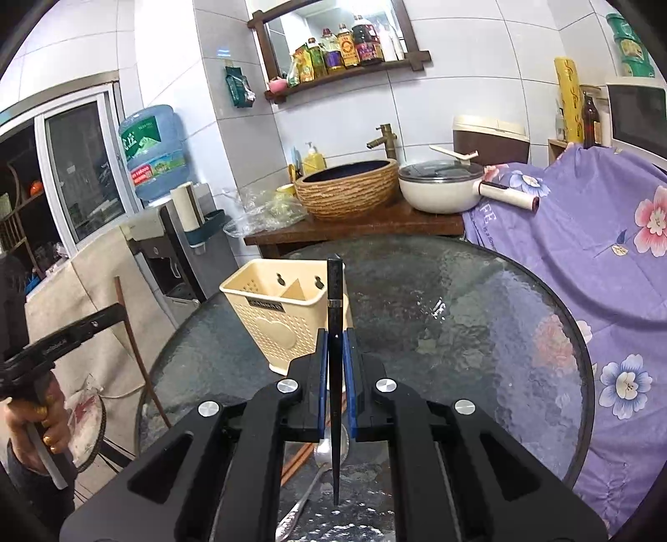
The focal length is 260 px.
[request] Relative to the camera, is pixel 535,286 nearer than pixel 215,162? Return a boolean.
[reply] true
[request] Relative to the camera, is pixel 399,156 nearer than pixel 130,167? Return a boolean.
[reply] false
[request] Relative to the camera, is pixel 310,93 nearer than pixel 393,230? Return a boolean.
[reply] false
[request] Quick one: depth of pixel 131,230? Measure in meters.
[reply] 0.875 metres
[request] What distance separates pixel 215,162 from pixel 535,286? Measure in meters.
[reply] 1.108 metres
